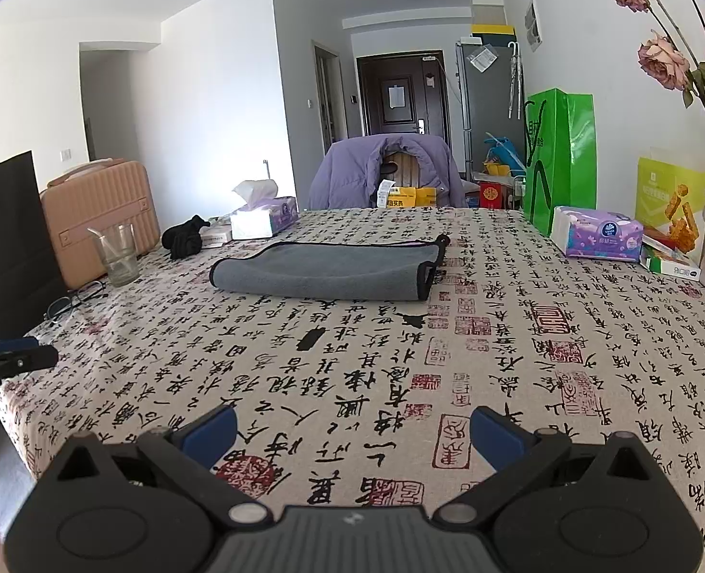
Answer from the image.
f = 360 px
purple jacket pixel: [351, 169]
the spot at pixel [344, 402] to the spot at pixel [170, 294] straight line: 0.38 metres
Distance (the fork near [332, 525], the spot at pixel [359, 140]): not visible
